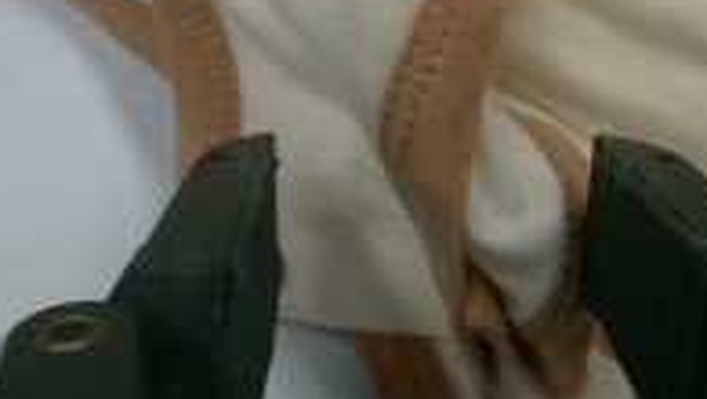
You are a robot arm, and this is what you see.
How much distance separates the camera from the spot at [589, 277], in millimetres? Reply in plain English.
From where the picture was taken, the spot at [589, 277] is about 93 millimetres away.

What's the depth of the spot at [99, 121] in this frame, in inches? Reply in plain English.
From the lens, the spot at [99, 121] is about 5.9 inches away.

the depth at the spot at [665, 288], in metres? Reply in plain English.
The range from the camera to the spot at [665, 288] is 0.076 metres.

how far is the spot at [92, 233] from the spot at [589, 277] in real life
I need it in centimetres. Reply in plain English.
Going straight from the spot at [589, 277] to the spot at [92, 233] covers 9.0 centimetres.

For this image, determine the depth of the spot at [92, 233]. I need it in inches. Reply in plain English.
In this image, the depth of the spot at [92, 233] is roughly 5.6 inches.

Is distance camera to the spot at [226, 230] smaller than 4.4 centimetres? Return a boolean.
false

